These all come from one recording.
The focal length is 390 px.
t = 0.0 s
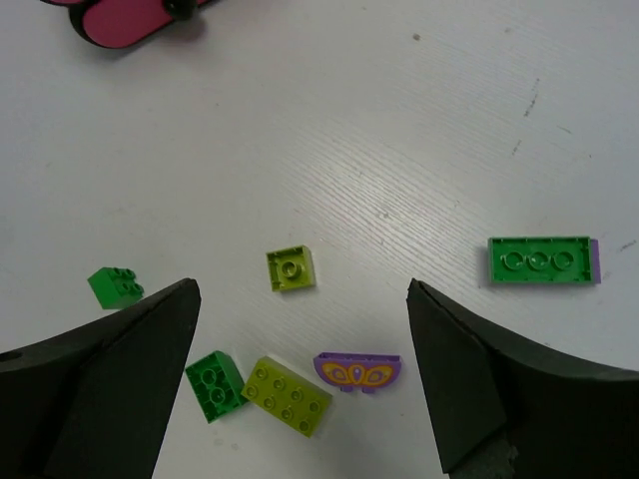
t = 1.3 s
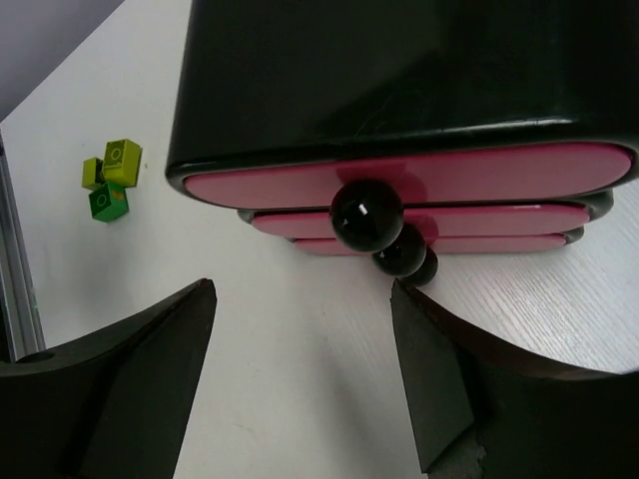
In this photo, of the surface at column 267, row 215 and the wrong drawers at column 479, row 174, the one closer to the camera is the wrong drawers at column 479, row 174.
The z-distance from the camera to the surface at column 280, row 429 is 32 centimetres.
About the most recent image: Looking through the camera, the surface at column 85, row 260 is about 44 centimetres away.
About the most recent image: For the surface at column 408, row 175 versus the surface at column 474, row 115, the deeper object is the surface at column 408, row 175.
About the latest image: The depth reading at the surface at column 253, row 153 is 15 centimetres.
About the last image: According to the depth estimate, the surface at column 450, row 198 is 17 centimetres from the camera.
